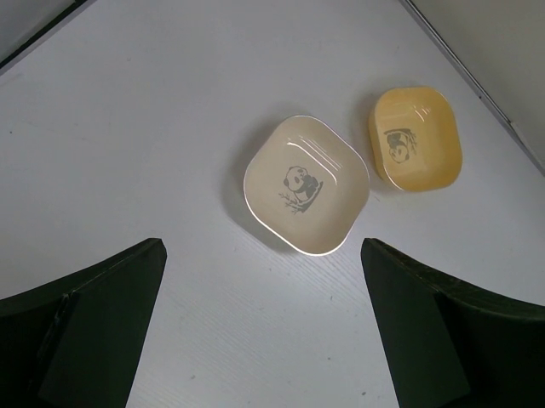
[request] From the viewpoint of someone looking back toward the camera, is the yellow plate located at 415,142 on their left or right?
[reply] left
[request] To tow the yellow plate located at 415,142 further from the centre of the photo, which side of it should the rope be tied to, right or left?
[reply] right
